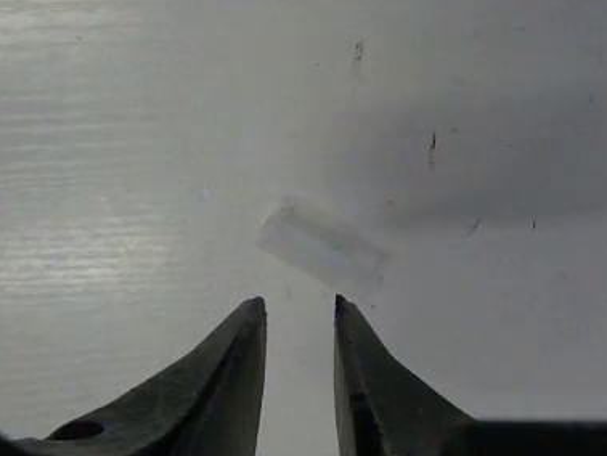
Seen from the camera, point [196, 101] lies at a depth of 0.187 metres.
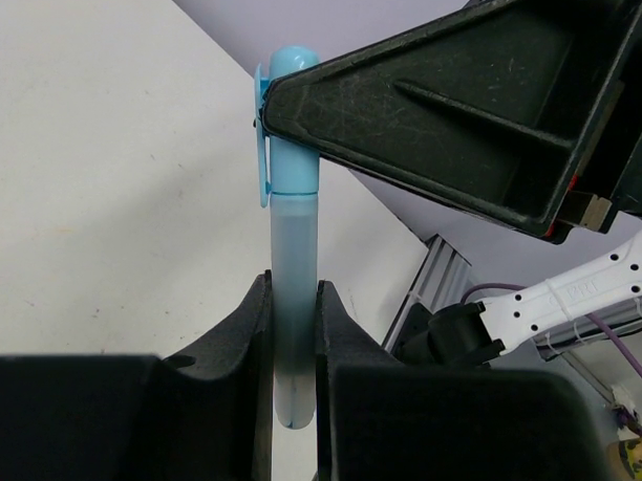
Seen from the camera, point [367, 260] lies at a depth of 0.658 metres.
